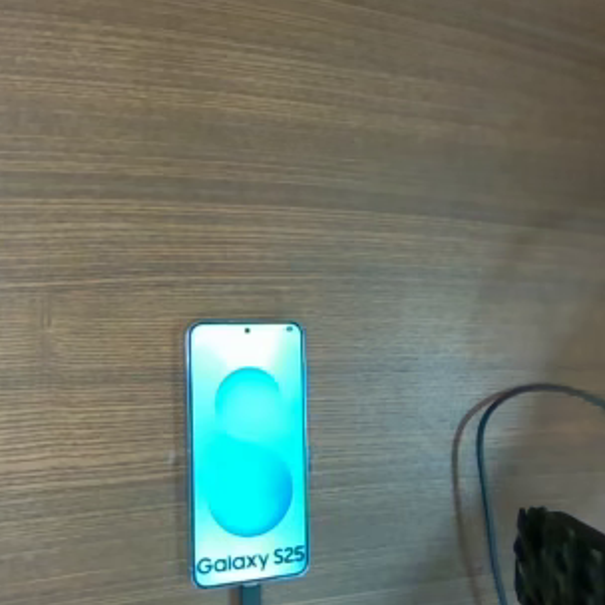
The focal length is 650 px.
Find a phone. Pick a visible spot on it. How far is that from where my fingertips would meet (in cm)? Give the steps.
Where the fingertips would meet: pixel (222, 541), depth ≈ 9.5 cm
Phone: pixel (247, 353), depth ≈ 36.7 cm
Forward = object depth - fingertip depth = 36.7 - 9.5 = 27.2 cm
Right of the fingertips ≈ 1.2 cm
Down from the fingertips ≈ -1.1 cm
Distance = sqrt(forward^2 + right^2 + down^2) = sqrt(27.2^2 + 1.2^2 + (-1.1)^2) = 27.2 cm
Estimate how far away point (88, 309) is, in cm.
34.7
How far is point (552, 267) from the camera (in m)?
0.459
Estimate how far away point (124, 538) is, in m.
0.346
